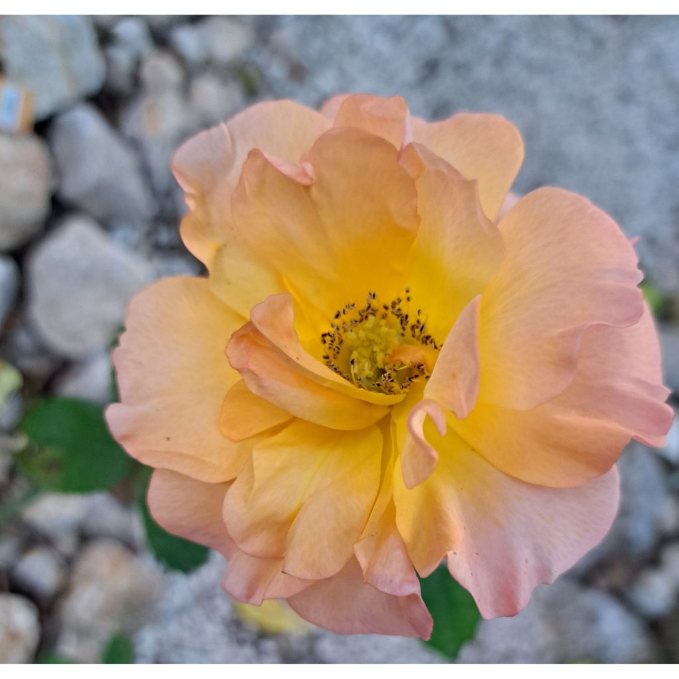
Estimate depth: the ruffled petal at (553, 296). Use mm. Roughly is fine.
130

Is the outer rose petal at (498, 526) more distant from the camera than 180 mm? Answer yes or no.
no

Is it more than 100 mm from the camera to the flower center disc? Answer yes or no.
yes

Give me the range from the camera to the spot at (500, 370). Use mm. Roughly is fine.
132

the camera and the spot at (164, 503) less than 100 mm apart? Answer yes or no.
no

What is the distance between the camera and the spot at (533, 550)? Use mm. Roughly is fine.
133

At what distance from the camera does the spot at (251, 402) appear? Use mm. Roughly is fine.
145

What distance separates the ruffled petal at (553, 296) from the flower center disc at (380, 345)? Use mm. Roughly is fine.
33

